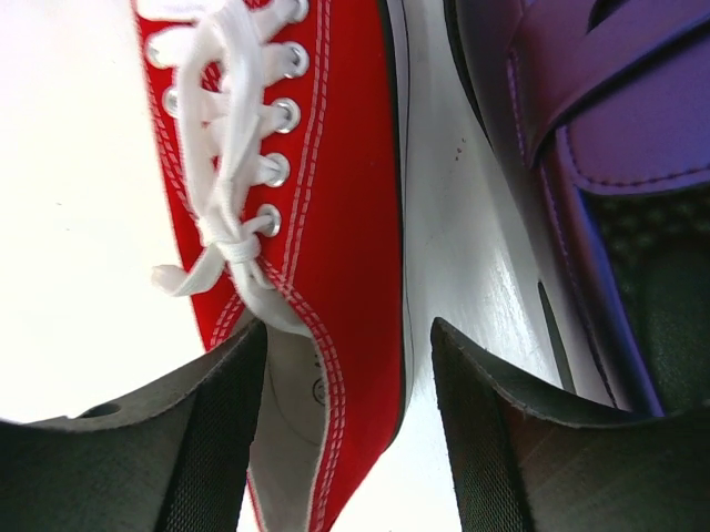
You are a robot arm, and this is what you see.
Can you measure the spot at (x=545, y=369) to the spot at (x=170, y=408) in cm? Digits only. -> 15
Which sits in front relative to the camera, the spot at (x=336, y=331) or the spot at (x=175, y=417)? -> spot at (x=175, y=417)
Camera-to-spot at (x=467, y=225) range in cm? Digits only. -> 17
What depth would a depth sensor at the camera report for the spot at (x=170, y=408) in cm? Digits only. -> 8
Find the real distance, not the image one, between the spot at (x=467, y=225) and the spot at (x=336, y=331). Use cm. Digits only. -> 8
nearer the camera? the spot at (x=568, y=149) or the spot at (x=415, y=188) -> spot at (x=568, y=149)
